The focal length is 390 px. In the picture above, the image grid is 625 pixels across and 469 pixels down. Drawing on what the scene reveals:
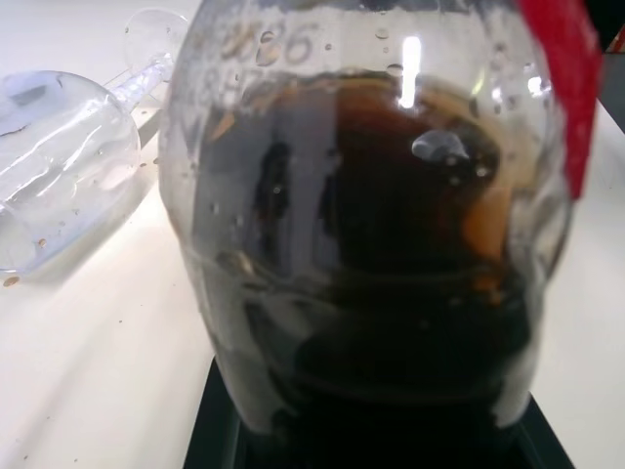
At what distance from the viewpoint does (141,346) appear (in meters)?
0.147

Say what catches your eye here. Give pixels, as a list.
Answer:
- drink (392, 322)

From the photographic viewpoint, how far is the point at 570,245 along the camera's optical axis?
172mm

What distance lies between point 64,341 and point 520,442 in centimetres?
15.7

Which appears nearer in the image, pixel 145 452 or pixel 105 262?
pixel 145 452

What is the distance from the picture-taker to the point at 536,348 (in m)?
0.142

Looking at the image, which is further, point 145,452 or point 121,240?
point 121,240

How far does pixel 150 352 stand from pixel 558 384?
5.99 inches

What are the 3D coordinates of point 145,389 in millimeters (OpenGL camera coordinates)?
(-60, -55, -136)

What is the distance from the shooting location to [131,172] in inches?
7.39

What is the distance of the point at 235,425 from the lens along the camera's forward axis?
0.207 feet

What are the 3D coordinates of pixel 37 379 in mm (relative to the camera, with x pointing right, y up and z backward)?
(-101, -53, -138)

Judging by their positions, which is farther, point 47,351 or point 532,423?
point 47,351

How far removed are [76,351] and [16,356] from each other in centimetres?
2.3

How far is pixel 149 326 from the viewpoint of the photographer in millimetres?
152

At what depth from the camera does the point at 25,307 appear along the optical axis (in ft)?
0.520

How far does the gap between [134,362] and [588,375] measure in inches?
6.69

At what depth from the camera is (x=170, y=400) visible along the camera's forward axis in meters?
0.133
